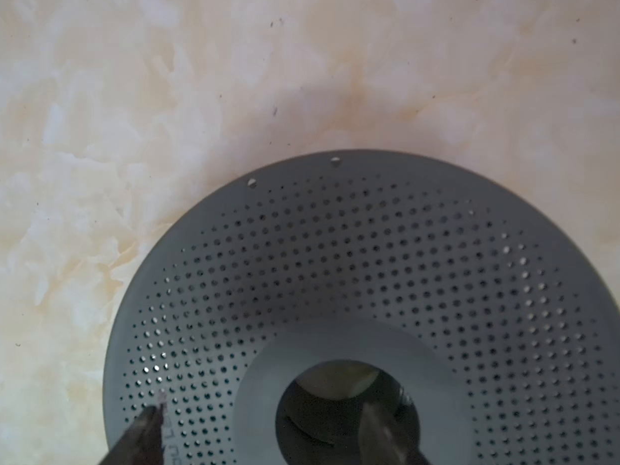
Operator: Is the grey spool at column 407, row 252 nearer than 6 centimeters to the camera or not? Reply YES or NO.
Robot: NO.
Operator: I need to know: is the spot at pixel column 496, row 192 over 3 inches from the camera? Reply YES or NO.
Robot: YES.
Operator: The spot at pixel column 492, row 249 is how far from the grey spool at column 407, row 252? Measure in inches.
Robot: 1.1 inches.
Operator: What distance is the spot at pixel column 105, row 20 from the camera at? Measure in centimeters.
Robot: 17.1 centimeters.
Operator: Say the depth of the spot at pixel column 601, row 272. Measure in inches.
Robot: 7.7 inches.
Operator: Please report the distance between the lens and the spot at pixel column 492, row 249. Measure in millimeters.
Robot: 123 millimeters.
